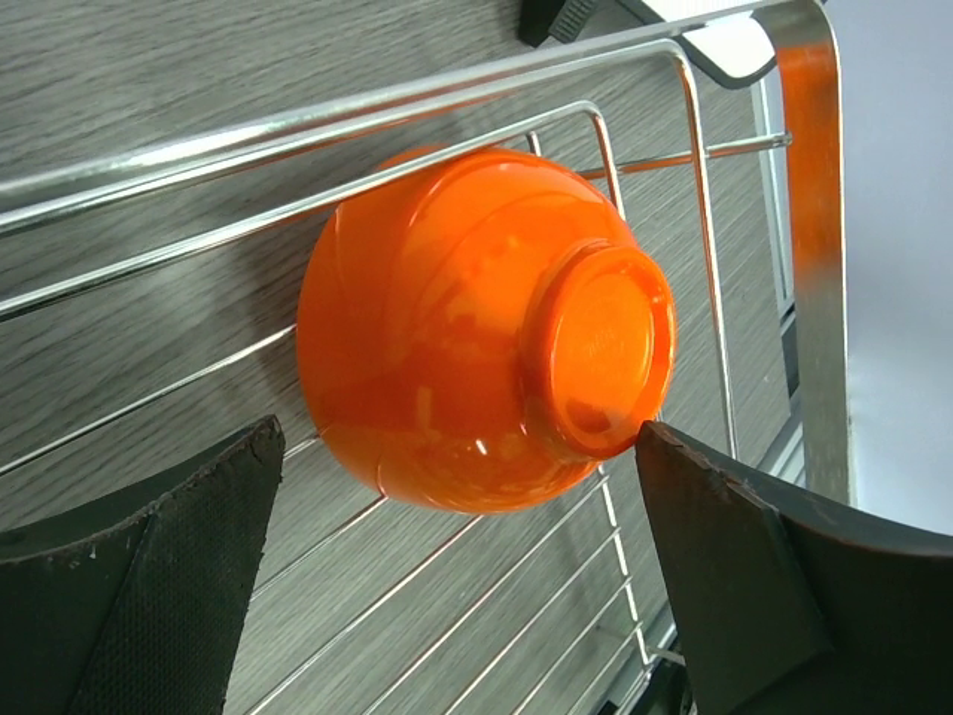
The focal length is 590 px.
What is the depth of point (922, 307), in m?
0.445
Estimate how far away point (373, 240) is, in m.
0.132
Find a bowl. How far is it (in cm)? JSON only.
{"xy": [477, 335], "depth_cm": 12.4}
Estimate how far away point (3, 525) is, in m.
0.136
